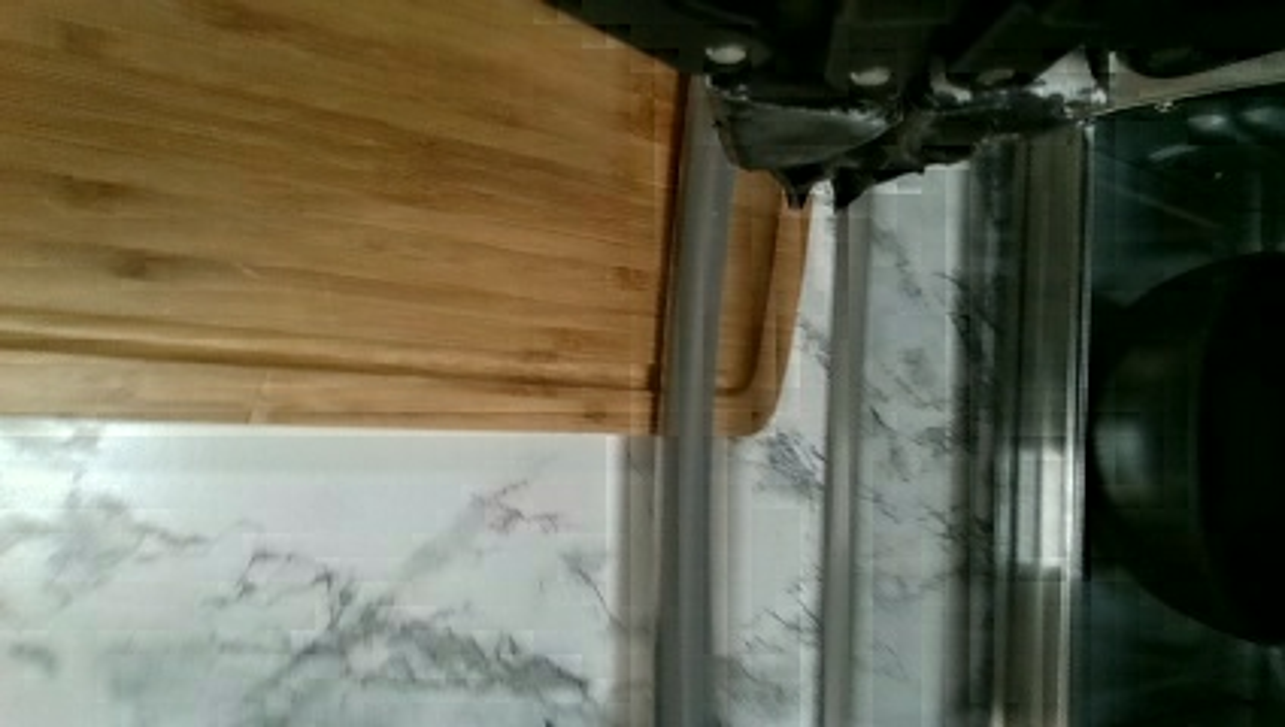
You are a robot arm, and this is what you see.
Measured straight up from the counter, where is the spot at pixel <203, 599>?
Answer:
0.0 inches.
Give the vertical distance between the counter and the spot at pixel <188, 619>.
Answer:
0.0 inches.
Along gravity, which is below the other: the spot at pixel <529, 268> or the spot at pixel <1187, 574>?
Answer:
The spot at pixel <529, 268>.
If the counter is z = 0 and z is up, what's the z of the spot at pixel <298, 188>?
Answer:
0.7 inches.
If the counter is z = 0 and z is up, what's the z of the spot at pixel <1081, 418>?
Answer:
2.0 inches.
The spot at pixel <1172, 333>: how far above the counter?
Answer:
3.3 inches.
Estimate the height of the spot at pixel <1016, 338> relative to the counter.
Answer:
1.1 inches.
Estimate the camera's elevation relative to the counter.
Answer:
10.6 inches.
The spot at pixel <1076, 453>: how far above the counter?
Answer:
2.0 inches.
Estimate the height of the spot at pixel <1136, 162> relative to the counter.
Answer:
1.5 inches.
